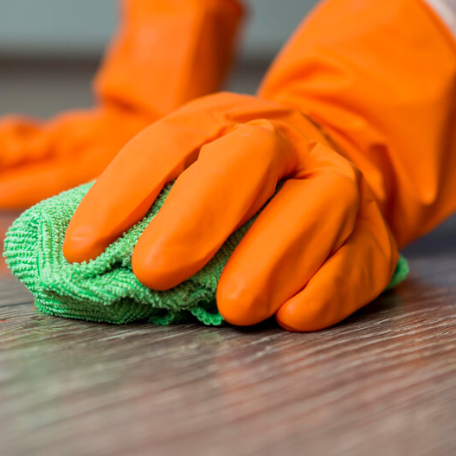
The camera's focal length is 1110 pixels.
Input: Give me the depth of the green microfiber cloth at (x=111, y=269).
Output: 16.3 in, roughly.
